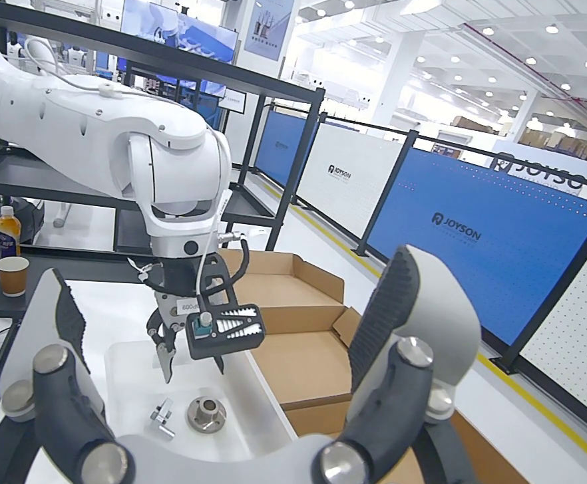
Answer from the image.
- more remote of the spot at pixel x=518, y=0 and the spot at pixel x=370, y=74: The spot at pixel x=370, y=74.
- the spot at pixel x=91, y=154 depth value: 29.0 centimetres.
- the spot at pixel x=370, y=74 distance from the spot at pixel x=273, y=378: 660.7 centimetres.
